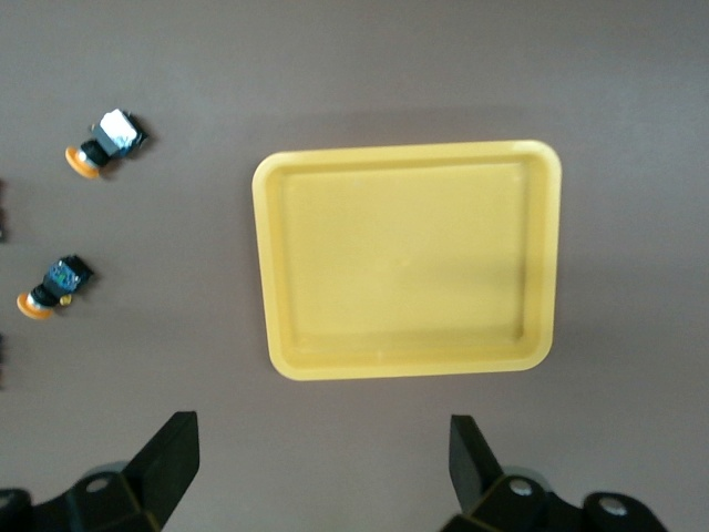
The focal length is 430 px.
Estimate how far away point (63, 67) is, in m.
0.463
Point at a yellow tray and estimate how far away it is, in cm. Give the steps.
Pixel: (407, 257)
Endpoints: (261, 268), (556, 253)
Apparent size = sqrt((556 - 261)^2 + (268 - 253)^2) = 295 px
True size ≈ 33.3 cm
Depth = focal length * true size / apparent size = 430 * 33.3 / 295 = 48.5 cm
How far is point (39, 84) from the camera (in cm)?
46.7
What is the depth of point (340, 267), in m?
0.509
